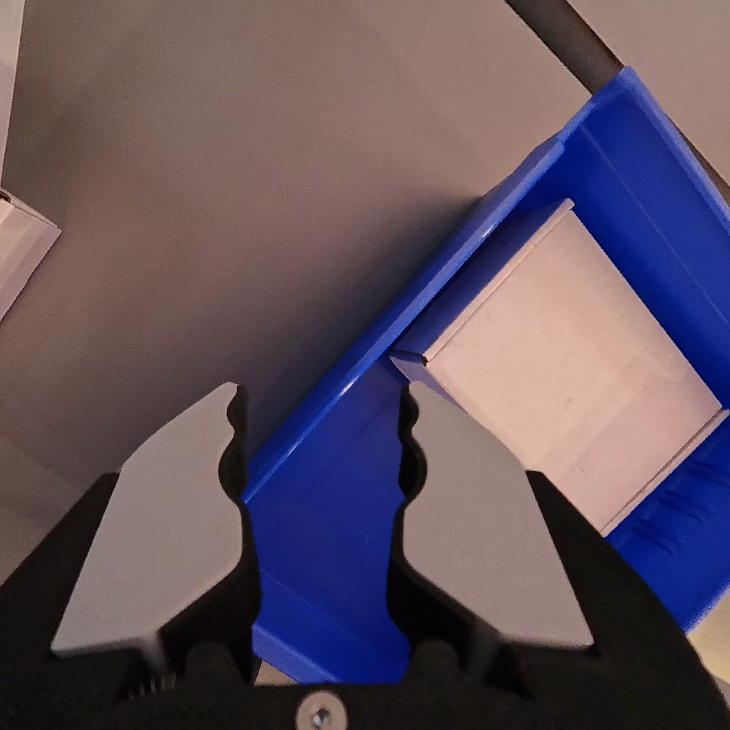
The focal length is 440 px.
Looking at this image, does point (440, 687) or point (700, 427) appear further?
point (700, 427)

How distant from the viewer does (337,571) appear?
27.7cm

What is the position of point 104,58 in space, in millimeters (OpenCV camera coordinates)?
(-130, -148, 225)

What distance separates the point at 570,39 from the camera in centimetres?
28.5

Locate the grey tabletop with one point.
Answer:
(258,114)

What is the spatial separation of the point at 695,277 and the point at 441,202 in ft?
0.433

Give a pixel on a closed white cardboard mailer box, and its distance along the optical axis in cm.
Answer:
(565, 359), 23.9 cm

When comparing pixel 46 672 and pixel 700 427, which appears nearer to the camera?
pixel 46 672

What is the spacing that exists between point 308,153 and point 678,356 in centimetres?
22.8

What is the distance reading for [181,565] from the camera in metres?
0.067

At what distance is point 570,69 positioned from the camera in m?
0.287

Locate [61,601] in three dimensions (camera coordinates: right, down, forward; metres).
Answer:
(-0.046, 0.036, 0.060)

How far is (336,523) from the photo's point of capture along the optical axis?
27.4 centimetres

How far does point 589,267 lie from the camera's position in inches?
9.35

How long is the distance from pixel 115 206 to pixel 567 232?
0.229 metres

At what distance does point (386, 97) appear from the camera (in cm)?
26.2

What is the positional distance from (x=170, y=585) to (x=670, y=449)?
28.0cm

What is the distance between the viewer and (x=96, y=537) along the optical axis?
0.071 m

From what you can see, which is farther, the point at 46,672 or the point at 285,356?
the point at 285,356
